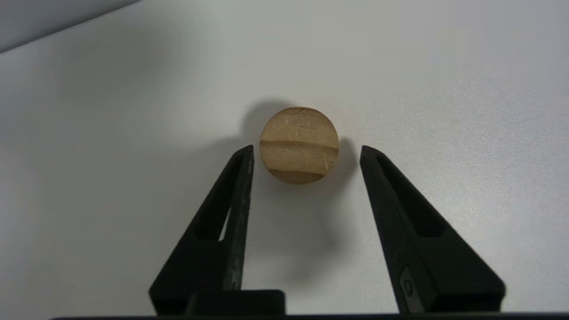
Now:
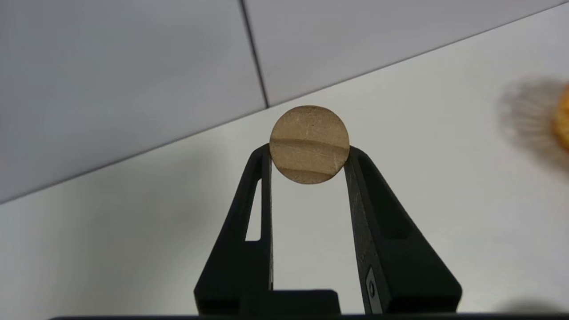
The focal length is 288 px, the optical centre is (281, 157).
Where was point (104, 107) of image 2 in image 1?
out of view
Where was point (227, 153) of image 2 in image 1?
[196, 65]
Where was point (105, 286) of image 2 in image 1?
out of view
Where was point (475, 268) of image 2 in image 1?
out of view
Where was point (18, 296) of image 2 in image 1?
out of view
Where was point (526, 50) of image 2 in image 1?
out of view
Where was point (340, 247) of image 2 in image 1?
hidden
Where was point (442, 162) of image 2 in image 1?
out of view
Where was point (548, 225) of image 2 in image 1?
out of view
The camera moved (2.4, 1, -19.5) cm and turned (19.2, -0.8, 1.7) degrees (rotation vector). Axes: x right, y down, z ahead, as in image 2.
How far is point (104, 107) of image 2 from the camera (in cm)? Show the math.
Same point in image 1: out of view, so can't triangulate
Depth ≈ 26.1 cm
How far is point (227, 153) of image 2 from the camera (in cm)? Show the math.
Same point in image 1: (196, 65)
Lens distortion: small
Corrected for the turn = (196, 65) rotated by (-19.2, 0.8, -1.7) degrees = (203, 167)
Disparity in x = 203 - 227 = -24 px
Pixels from centre = 203 - 281 = -78 px
Depth = (focal length · move right - pixels from centre · move ahead) / disparity = (288 · 2.4 - (-78) · (-19.5)) / (-24) = (691.2 - 1521) / (-24) = -829.8 / (-24) = 34.6 cm
